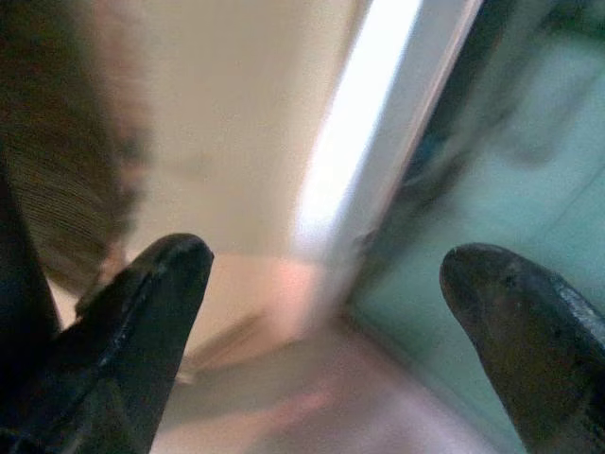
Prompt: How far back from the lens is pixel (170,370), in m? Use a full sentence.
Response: In camera coordinates, pixel (170,370) has a depth of 0.078 metres.

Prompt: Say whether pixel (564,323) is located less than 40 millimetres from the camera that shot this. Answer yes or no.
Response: no

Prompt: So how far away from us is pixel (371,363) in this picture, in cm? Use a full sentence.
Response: Along the camera's viewing axis, pixel (371,363) is 90.2 centimetres out.

